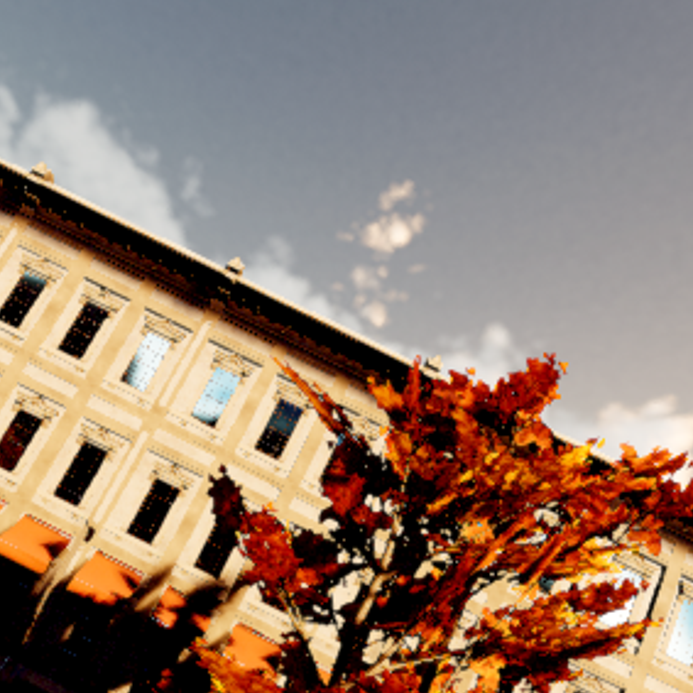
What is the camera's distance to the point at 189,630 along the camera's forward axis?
14.4 metres

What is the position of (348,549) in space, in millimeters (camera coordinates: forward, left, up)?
(12327, -45, -3263)

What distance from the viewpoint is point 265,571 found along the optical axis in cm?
955

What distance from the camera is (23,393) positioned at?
16452 mm

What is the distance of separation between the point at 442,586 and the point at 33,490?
9707mm

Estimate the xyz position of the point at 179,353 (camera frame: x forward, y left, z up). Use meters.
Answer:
(17.90, 3.83, -0.21)

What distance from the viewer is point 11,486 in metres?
15.6

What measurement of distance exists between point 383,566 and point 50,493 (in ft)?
27.4

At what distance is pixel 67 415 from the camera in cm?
1643

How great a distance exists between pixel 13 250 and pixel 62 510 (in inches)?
251

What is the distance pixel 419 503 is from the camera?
10.9m

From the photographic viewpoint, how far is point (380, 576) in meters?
10.8

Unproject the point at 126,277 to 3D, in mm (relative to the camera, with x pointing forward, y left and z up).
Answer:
(18267, 5146, 1543)

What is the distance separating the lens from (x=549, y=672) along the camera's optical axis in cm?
1090

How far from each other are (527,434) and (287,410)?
7.42 m

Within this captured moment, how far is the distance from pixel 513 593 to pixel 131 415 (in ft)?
30.4

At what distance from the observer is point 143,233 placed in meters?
18.1
